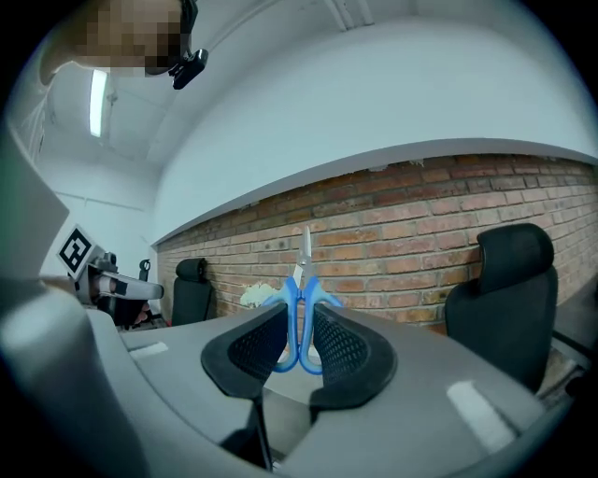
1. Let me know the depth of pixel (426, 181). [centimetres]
37.1 centimetres.
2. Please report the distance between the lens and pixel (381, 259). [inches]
16.8 inches.
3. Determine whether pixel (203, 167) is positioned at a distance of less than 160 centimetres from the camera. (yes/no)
Yes.
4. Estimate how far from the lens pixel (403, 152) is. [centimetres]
33.6 centimetres.
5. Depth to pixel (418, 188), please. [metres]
0.385 metres.
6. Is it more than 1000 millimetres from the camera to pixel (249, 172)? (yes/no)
No.
